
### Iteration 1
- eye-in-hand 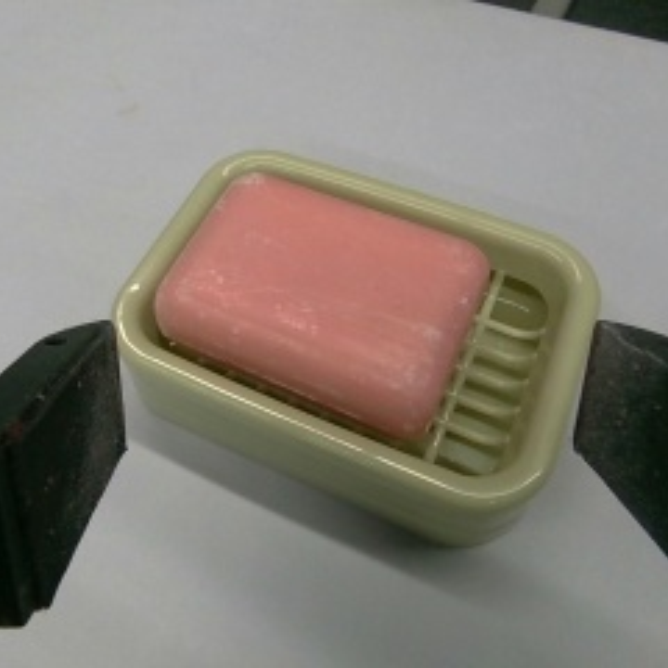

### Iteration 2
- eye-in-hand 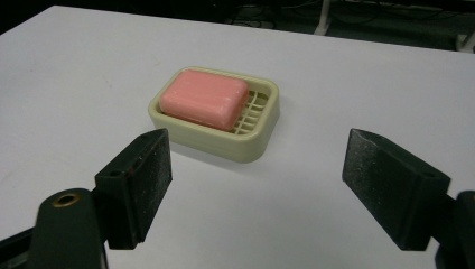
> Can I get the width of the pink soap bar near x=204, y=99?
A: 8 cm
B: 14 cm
A
